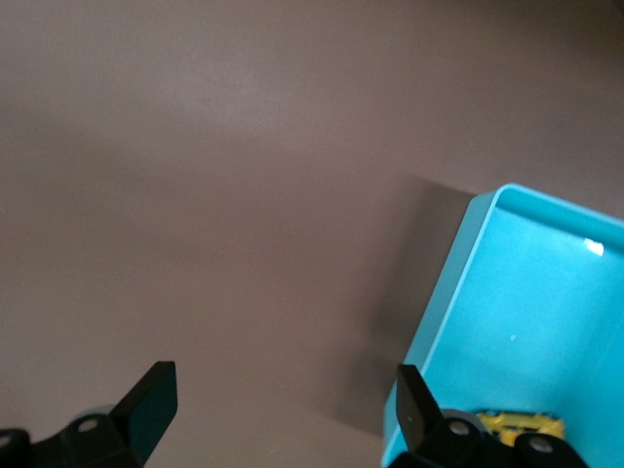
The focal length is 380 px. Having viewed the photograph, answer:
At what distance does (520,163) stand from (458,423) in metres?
0.411

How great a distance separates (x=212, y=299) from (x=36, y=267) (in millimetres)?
252

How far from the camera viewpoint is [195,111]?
0.468 meters

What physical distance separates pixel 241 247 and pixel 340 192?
143 millimetres

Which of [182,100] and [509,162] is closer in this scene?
[509,162]

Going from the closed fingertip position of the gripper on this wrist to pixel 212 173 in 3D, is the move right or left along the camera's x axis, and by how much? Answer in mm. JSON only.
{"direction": "left", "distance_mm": 118}

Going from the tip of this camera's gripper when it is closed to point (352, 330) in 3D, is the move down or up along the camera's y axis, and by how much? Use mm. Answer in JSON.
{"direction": "down", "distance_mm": 60}

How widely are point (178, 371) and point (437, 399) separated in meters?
0.342

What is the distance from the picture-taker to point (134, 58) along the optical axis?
0.468 metres

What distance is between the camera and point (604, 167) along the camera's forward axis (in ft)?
1.405

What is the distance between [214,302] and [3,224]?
31.2cm

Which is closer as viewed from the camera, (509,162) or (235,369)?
(509,162)

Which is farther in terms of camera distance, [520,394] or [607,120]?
[520,394]

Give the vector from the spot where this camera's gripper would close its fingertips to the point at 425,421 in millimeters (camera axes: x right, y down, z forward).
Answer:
(44, -4, -51)

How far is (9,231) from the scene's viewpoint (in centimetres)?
51.1

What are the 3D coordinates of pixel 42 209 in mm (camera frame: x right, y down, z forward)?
(-366, -36, 503)

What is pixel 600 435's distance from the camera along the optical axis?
409 millimetres

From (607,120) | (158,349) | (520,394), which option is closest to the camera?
(607,120)

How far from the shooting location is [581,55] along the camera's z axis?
418 millimetres

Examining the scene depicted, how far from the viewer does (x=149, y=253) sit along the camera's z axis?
495mm

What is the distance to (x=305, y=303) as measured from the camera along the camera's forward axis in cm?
48.1

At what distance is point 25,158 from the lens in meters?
0.497

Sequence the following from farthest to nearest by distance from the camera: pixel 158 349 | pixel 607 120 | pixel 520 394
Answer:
pixel 158 349
pixel 520 394
pixel 607 120

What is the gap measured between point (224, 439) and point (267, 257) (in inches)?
10.29

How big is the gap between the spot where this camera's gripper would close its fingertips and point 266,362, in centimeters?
35.2

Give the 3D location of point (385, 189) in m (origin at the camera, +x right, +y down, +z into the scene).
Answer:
(0.086, -0.055, 0.456)

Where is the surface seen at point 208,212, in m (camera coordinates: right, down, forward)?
(-0.135, -0.030, 0.480)
